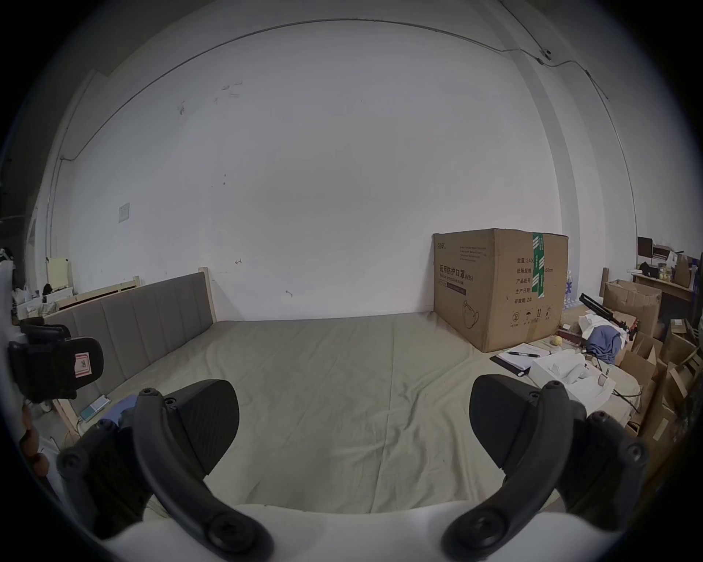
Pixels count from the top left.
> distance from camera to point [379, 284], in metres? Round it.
1.26
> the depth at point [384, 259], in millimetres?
1240
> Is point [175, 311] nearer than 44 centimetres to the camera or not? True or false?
False.
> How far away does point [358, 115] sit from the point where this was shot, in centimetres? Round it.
108
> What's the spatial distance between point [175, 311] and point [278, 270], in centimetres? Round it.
67
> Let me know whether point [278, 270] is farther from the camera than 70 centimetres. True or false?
True.
